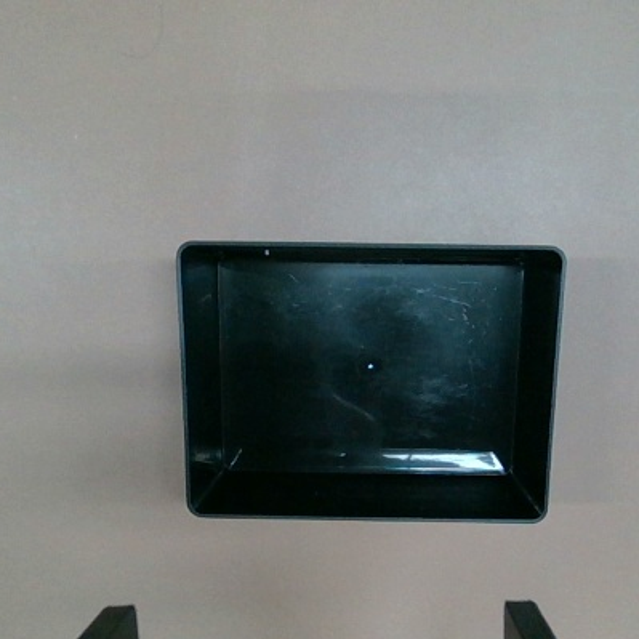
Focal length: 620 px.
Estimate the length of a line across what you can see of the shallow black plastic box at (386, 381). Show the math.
True size ≈ 32.7 cm
Edges: (184, 379), (554, 384)
Size in pixels = √((554 − 184)² + (384 − 379)²) = 370 px
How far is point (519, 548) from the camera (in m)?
0.665
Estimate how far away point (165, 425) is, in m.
0.649
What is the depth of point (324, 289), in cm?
61.6
